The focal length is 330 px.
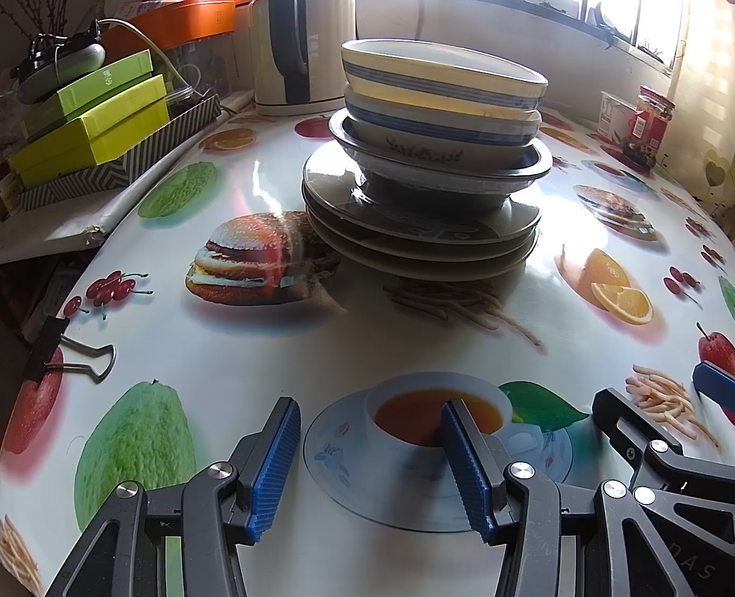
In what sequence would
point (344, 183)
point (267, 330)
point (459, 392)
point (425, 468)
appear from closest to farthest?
point (425, 468) → point (459, 392) → point (267, 330) → point (344, 183)

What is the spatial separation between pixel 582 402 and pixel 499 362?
0.046m

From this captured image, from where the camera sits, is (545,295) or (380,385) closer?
(380,385)

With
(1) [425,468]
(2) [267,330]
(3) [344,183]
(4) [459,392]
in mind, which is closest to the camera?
(1) [425,468]

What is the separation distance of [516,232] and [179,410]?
0.588 feet

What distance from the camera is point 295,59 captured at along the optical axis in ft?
0.922

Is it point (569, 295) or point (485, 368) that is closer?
point (485, 368)

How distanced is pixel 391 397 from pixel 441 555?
0.067 meters

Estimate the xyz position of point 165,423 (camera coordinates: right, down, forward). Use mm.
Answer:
(-89, 53, 118)

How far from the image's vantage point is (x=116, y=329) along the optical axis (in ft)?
0.498

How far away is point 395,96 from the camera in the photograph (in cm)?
12.4

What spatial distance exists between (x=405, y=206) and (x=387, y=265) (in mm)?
32

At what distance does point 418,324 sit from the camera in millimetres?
154

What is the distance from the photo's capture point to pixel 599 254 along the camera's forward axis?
0.194 metres

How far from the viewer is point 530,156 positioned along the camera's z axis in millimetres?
154

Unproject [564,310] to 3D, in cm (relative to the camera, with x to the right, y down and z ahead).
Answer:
(10.9, 0.5, 16.0)

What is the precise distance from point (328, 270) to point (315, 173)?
2.32 inches

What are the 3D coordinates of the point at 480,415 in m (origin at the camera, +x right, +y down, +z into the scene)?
(0.046, 0.047, 0.124)

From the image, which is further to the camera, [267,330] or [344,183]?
[344,183]

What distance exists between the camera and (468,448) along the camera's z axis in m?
0.084

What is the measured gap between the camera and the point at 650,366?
134mm

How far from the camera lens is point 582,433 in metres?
0.114

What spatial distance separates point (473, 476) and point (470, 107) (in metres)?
0.137
